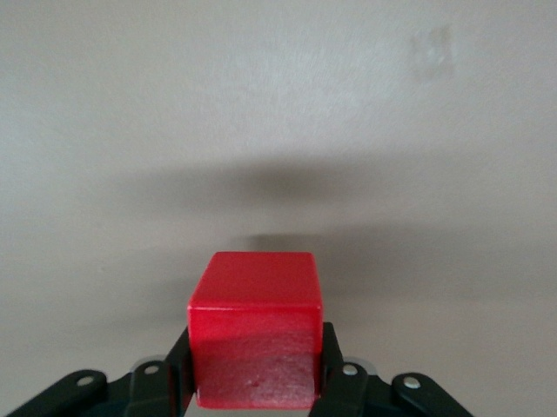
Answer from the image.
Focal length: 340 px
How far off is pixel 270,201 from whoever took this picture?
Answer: About 8.5 inches
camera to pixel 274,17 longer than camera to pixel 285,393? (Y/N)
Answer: Y
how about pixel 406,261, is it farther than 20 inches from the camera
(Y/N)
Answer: N
